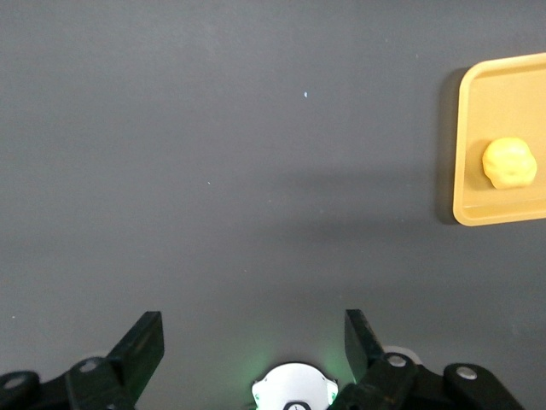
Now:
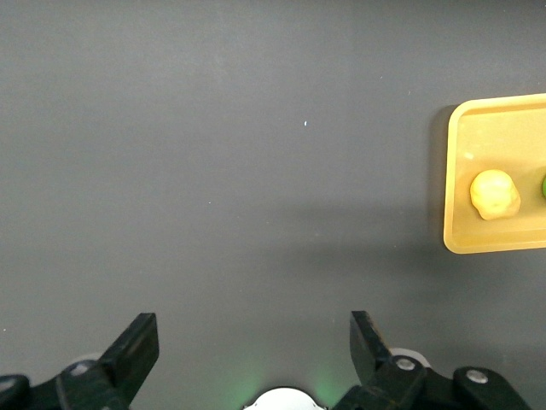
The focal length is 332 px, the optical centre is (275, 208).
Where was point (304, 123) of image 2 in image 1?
[305, 94]
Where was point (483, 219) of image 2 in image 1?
[496, 188]
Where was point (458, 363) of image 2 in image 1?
[467, 333]
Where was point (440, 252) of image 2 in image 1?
[449, 224]
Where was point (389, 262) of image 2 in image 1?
[397, 237]
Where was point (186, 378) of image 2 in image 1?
[196, 357]
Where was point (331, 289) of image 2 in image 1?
[337, 265]
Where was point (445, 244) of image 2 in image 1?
[455, 216]
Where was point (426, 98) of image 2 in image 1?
[435, 61]
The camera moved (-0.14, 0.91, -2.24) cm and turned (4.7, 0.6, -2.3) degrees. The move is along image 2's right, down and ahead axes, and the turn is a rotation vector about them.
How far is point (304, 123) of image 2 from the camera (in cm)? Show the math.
In image 1: (305, 94)
Lens distortion: small
Without the rotation = (305, 94) rotated by (-4.7, -0.6, 2.3) degrees = (305, 125)
Parallax in y = 125 - 123 = 2 px, too small to triangulate
Depth ≈ 56.5 cm
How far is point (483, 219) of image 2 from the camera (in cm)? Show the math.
In image 1: (496, 188)
Lens distortion: small
Without the rotation = (496, 188) rotated by (-4.7, -0.6, 2.3) degrees = (491, 224)
Parallax in x = 491 - 483 = 8 px, too small to triangulate
Depth ≈ 59.8 cm
